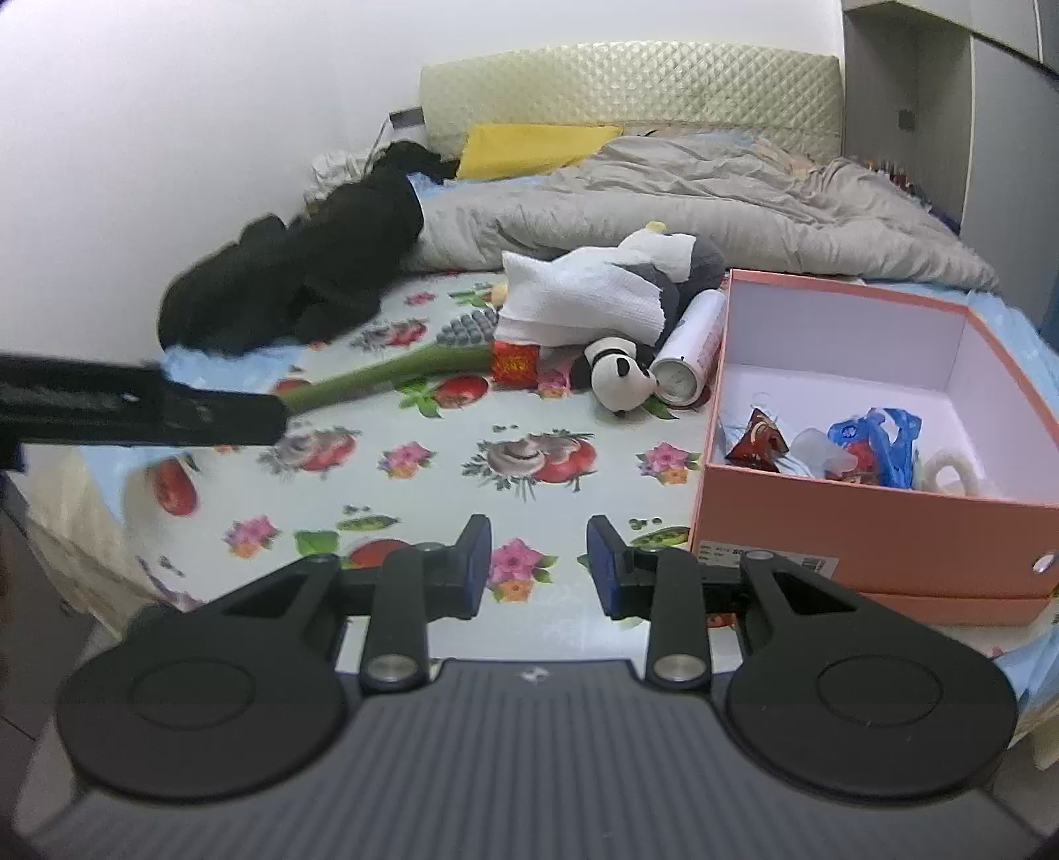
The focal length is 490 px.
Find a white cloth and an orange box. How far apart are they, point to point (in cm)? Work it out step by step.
White cloth: at (575, 297), depth: about 51.9 cm
Orange box: at (811, 350), depth: about 50.8 cm
Gap in the image plane: about 28.4 cm
Depth gap = 51.9 - 50.8 = 1.1 cm
Total distance = sqrt(gap in the image plane^2 + depth gap^2) = sqrt(28.4^2 + 1.1^2) = 28.4 cm
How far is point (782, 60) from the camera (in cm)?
145.3
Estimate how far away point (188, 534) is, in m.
0.363
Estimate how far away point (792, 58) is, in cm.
143.5
